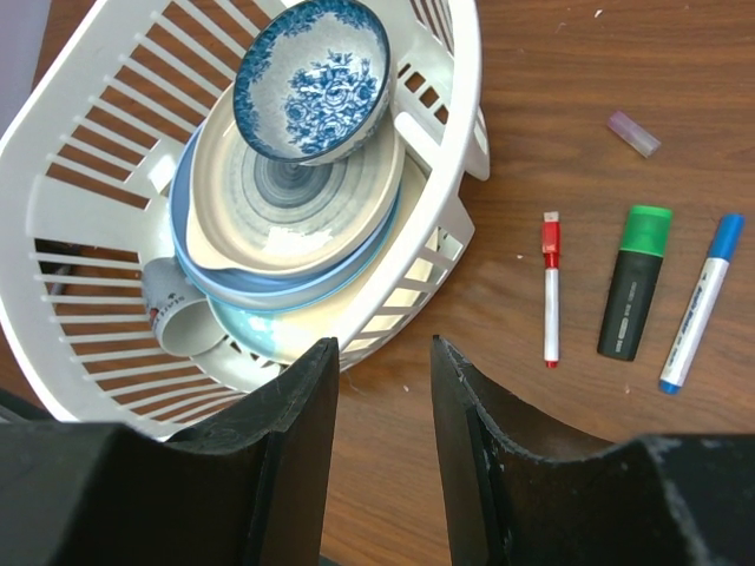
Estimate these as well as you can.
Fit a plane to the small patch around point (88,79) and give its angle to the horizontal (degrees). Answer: 83°
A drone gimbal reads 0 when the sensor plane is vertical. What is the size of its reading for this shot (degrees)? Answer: 64°
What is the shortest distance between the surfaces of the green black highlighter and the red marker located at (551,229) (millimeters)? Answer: 26 mm
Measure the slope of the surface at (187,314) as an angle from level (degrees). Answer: 82°
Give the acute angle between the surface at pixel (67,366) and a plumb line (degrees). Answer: 5°
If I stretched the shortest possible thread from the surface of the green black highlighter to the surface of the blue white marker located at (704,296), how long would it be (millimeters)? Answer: 18 mm
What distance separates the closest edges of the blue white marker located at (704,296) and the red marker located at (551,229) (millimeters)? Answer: 64 mm
